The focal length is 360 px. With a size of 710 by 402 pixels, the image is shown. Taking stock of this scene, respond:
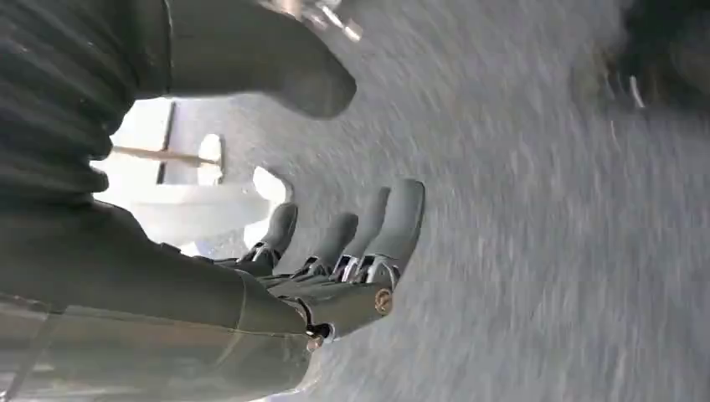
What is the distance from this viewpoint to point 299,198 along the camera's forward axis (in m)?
1.09

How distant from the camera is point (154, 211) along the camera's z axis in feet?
2.88

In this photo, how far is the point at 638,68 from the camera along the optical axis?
40.8 centimetres

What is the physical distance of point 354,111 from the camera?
84.8 centimetres

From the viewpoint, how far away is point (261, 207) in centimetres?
107.8
